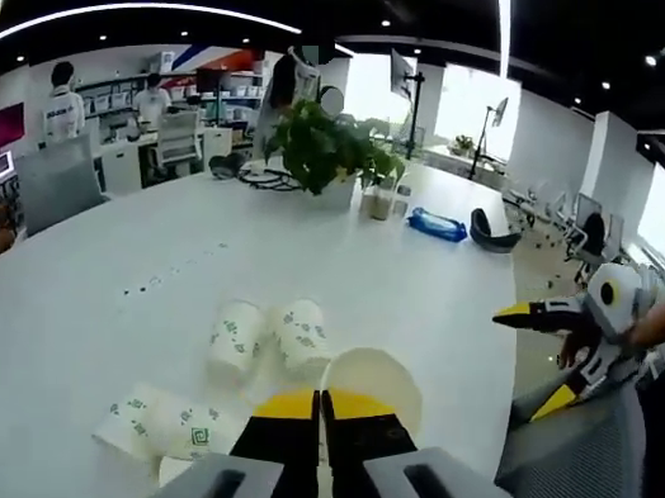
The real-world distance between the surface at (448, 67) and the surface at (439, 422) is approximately 612 cm.
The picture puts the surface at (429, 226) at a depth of 72 cm.
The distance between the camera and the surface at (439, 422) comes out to 26 cm.
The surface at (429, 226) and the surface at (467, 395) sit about 51 cm from each other.
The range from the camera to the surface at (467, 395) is 29 cm.
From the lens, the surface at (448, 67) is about 426 cm away.
